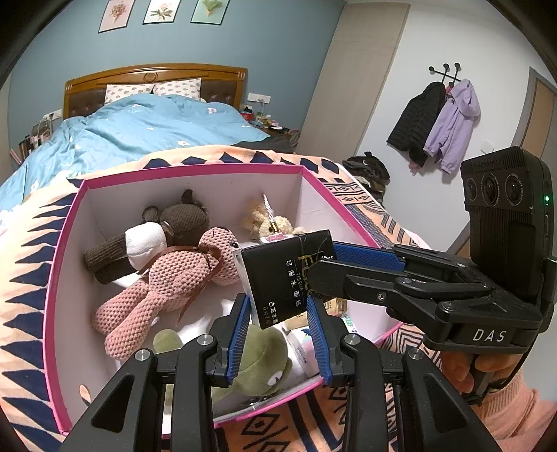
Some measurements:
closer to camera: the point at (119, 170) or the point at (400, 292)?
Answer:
the point at (400, 292)
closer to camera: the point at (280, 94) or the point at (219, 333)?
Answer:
the point at (219, 333)
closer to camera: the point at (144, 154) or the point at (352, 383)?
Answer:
the point at (352, 383)
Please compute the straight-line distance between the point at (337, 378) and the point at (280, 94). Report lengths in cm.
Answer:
243.8 centimetres
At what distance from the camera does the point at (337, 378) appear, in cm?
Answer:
6.3 centimetres
